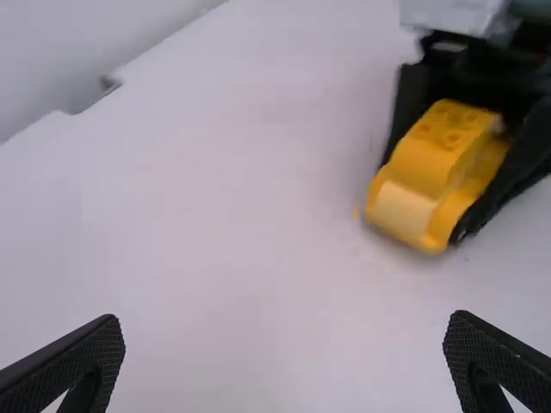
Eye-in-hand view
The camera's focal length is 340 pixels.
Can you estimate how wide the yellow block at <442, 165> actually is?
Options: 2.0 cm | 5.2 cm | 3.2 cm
5.2 cm
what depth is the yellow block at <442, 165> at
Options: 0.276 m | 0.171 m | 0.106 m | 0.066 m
0.171 m
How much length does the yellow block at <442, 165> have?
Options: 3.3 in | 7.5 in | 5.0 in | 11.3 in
3.3 in
